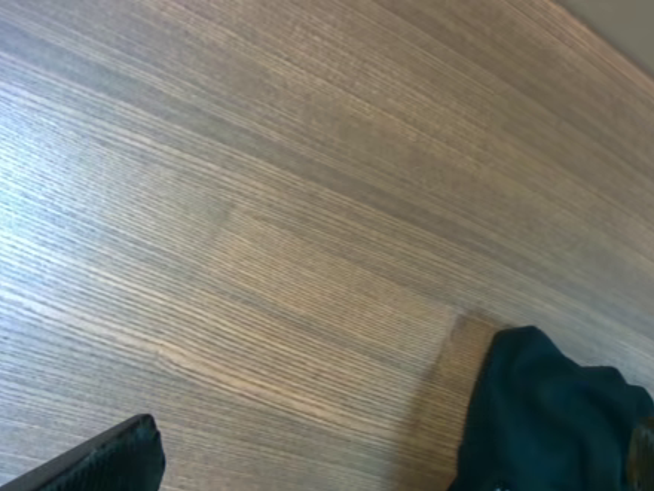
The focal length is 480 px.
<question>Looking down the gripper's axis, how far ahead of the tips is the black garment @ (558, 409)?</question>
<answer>0.190 metres along the approach axis.</answer>
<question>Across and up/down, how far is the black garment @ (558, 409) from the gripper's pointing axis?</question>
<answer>You'd move 0.112 metres to the right and 0.166 metres down.</answer>
